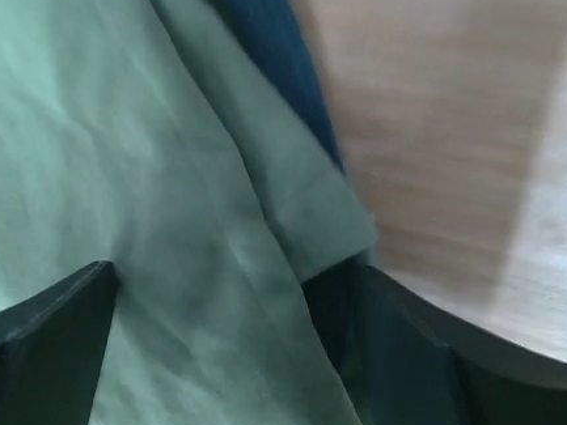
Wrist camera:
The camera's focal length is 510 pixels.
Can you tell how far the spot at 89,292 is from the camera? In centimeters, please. about 12.2 cm
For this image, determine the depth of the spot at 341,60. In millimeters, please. about 142 mm
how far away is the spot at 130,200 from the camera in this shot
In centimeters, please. about 14.3 cm
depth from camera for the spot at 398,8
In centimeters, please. about 13.2 cm
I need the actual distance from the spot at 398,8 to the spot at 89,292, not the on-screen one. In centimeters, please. about 10.5 cm
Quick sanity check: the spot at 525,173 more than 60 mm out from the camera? yes
